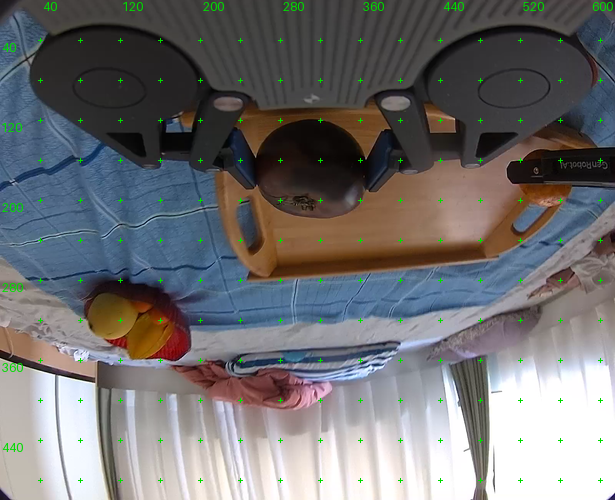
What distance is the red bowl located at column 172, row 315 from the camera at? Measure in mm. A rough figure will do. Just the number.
425
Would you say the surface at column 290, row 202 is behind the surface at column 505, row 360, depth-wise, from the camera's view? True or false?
False.
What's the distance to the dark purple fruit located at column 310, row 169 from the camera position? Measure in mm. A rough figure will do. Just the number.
116
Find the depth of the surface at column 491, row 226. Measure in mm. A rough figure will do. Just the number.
328
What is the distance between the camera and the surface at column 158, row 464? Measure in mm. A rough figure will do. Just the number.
1159
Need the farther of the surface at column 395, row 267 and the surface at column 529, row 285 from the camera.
surface at column 529, row 285
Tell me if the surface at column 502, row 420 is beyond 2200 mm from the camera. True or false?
False.
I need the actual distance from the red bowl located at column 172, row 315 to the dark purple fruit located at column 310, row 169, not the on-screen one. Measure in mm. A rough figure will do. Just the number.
405
